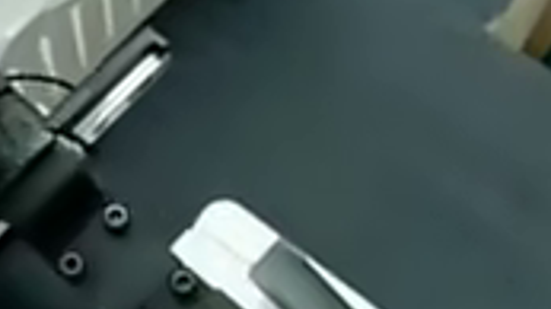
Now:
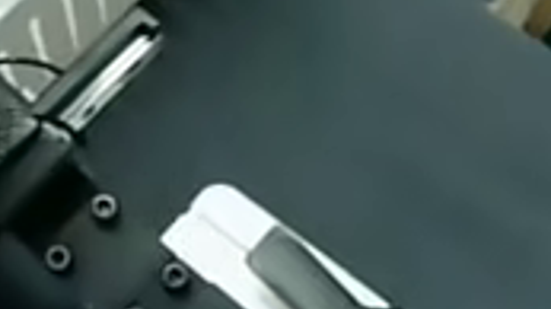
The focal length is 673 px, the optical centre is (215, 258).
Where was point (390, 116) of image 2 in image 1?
[390, 134]
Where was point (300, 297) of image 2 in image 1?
out of view
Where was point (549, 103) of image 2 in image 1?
[547, 121]
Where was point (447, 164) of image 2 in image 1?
[445, 180]
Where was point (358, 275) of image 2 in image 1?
[358, 288]
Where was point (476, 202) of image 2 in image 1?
[473, 218]
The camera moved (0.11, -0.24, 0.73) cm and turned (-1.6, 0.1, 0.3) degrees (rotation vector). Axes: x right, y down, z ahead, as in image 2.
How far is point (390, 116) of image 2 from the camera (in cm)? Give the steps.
Same point in image 1: (390, 134)
Lens distortion: too large to triangulate
Depth ≈ 30.8 cm
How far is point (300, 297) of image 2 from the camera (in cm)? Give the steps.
Same point in image 1: out of view, so can't triangulate
Depth ≈ 24.8 cm
